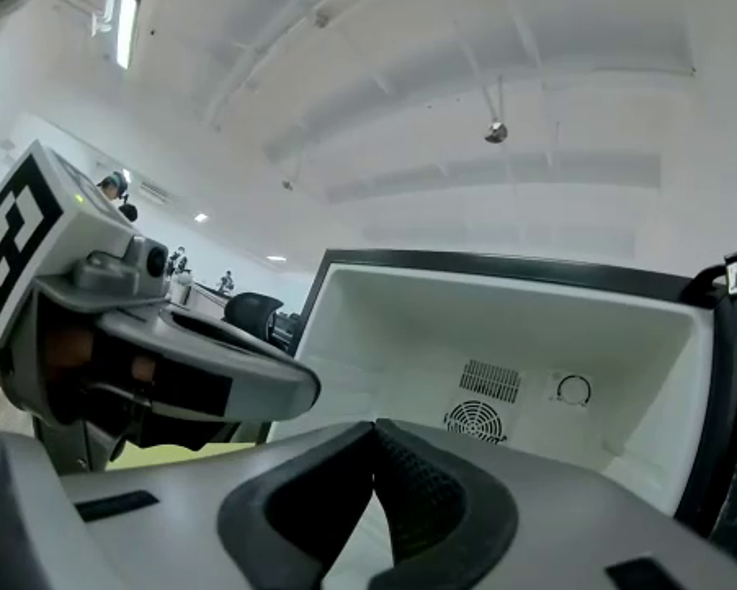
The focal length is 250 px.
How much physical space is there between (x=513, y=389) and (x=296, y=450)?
344 millimetres

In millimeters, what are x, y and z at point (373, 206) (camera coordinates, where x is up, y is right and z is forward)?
(1426, 73, 3837)

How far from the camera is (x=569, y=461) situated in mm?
228

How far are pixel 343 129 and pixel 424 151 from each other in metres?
1.032

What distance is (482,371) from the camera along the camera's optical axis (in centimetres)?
34.9

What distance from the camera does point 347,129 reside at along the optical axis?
274.1 centimetres

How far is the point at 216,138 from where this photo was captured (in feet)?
10.457

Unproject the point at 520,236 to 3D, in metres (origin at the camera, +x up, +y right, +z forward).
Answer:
(0.850, 2.165, 3.113)

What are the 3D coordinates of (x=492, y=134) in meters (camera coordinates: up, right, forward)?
(1.242, 0.945, 1.572)

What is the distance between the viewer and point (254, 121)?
9.605 ft

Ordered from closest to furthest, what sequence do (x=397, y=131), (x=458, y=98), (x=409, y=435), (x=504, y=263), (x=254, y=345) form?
(x=409, y=435) < (x=254, y=345) < (x=504, y=263) < (x=458, y=98) < (x=397, y=131)

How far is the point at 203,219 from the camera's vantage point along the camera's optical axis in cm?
467.0

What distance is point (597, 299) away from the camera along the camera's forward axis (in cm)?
13.5

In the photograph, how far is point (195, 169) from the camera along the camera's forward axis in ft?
11.858

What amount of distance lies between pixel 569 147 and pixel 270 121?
3.640 m

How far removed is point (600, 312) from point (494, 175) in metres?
3.080

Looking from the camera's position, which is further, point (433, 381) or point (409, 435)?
point (433, 381)

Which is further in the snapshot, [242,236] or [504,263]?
[242,236]

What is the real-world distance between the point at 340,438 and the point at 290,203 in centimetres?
457.1

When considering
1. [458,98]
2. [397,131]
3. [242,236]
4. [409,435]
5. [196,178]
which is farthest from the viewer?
[242,236]

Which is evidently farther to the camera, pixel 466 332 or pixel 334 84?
pixel 334 84

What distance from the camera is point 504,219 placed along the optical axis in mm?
3017

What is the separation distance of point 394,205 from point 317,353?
144.80 inches
